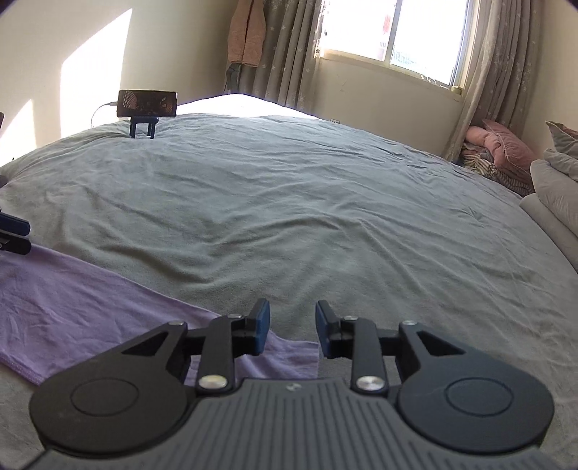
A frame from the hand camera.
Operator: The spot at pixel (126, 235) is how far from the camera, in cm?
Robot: About 25 cm.
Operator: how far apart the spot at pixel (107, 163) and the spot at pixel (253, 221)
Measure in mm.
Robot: Close to 317 mm.
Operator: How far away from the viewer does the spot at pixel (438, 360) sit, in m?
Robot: 0.06 m from the camera.
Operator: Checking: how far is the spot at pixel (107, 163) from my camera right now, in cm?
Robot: It's about 39 cm away.
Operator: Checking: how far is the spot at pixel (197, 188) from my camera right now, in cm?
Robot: Roughly 36 cm from the viewpoint.
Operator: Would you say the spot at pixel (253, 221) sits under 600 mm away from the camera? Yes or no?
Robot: Yes.
